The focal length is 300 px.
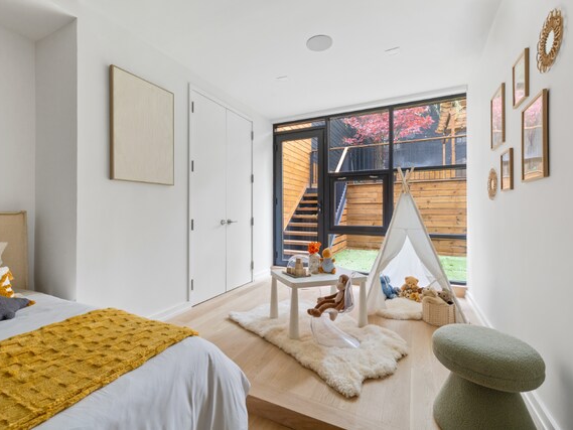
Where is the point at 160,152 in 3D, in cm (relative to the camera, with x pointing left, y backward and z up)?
(113, -264, 56)

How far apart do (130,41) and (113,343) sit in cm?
240

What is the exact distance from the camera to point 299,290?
12.2 ft

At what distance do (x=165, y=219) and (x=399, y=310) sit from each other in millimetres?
2388

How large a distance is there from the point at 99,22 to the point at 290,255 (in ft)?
11.8

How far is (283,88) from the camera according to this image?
11.5 ft

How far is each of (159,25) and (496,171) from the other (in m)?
2.86

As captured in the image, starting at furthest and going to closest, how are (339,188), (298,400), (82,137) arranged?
(339,188) > (82,137) > (298,400)

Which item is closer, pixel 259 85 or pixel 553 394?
pixel 553 394

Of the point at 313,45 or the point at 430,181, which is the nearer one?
the point at 313,45

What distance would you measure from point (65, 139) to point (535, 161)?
9.62 ft

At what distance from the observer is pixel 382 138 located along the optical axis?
4.02 metres

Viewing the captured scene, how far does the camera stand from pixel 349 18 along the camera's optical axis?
225 cm

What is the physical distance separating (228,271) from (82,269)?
1.75 meters

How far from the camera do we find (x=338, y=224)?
4326mm

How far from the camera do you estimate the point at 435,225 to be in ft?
12.5

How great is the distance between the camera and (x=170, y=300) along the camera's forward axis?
2.80m

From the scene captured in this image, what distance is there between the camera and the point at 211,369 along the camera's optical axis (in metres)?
1.20

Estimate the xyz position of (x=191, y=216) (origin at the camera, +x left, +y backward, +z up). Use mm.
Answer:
(981, -3059, -11)

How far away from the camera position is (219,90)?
348cm

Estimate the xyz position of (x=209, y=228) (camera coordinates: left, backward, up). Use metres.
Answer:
(0.87, -3.34, -0.15)

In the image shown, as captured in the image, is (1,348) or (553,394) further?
(553,394)

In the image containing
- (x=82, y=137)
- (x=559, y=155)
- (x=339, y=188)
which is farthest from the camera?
(x=339, y=188)
